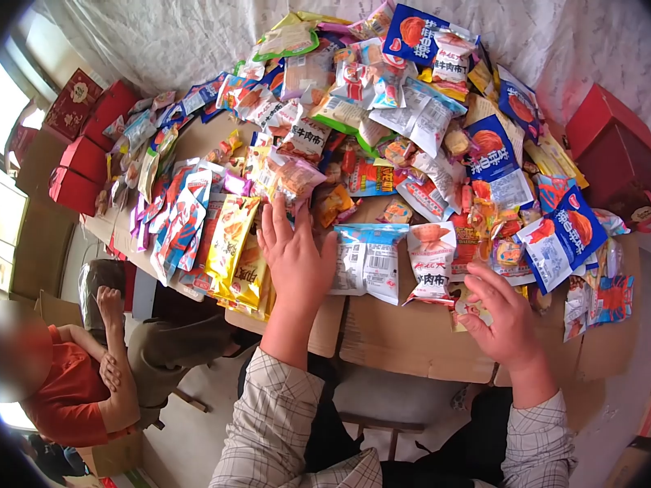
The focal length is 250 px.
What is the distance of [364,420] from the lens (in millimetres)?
698

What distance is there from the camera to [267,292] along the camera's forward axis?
40.5 centimetres

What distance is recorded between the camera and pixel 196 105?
1.838ft

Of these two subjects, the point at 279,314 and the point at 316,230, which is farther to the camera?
the point at 316,230

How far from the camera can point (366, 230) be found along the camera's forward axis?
37.1 cm

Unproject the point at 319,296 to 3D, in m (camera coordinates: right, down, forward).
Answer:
(-0.009, 0.070, 0.331)

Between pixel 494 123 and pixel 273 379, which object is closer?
pixel 273 379

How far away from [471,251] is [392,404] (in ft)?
2.12

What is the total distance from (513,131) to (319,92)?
0.35 meters

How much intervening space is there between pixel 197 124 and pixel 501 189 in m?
0.75

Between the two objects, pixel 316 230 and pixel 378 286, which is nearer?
pixel 378 286

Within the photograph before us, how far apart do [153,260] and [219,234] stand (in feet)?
0.72

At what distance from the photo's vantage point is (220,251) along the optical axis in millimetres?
422

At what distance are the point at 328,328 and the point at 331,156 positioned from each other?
29.3 cm

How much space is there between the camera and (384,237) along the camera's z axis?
1.146 ft

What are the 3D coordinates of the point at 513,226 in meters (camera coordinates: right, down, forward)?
(0.308, -0.026, 0.327)

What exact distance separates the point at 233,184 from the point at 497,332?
486 millimetres

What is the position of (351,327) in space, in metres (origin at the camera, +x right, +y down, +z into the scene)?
(0.040, 0.133, 0.382)

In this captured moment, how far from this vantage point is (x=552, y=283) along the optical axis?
0.28 metres

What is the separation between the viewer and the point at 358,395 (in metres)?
0.74

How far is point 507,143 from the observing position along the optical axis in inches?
12.36
